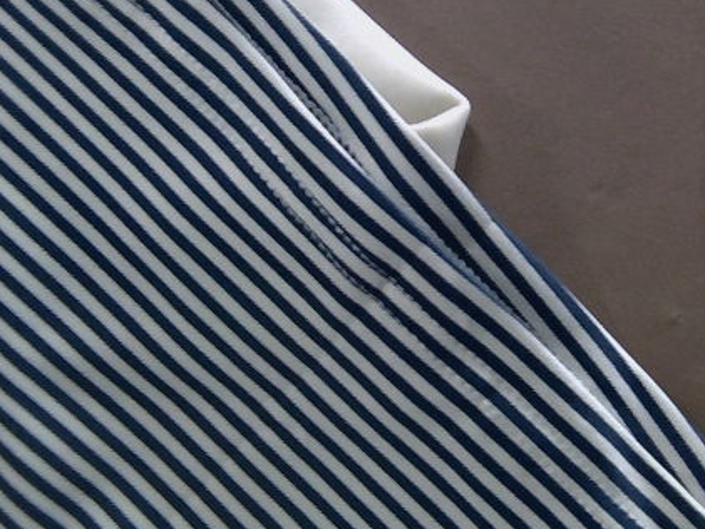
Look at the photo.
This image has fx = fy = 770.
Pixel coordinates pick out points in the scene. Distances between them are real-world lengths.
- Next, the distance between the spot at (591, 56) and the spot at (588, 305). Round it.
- 6 centimetres
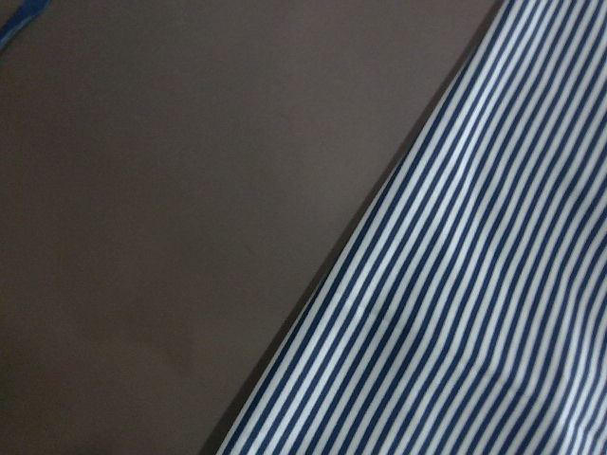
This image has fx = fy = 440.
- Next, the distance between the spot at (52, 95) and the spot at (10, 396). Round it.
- 14 centimetres
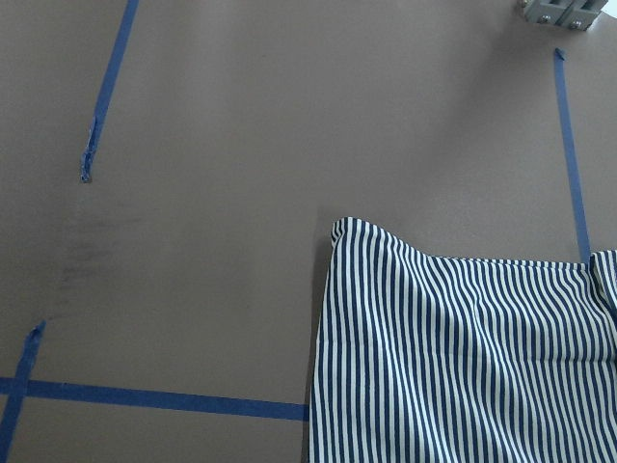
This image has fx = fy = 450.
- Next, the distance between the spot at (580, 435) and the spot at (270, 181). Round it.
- 28 centimetres
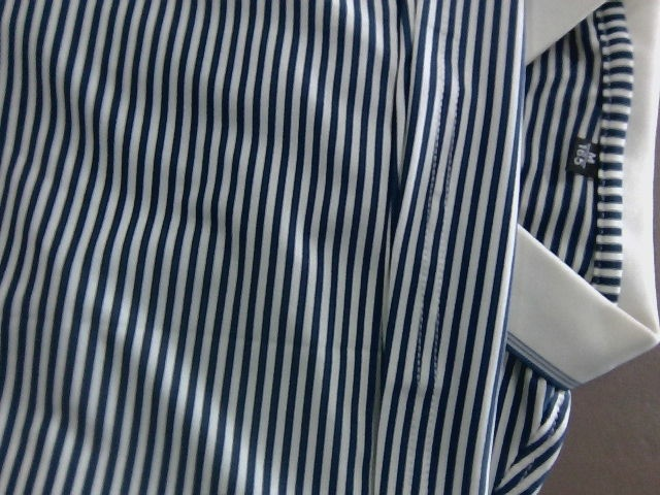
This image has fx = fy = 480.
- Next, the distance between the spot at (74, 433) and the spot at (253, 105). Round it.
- 14 centimetres
